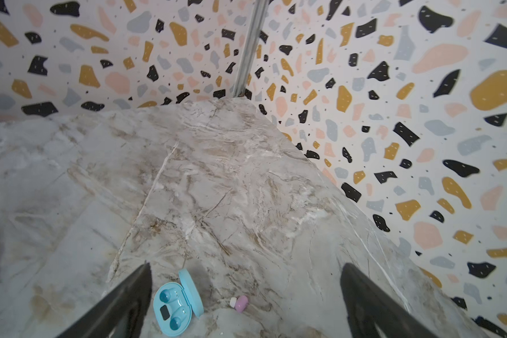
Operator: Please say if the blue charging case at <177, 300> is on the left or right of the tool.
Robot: left
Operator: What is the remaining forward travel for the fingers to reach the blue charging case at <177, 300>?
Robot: 3.7 in
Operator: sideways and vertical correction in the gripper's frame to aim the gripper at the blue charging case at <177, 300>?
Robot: left: 3.6 in; down: 7.2 in
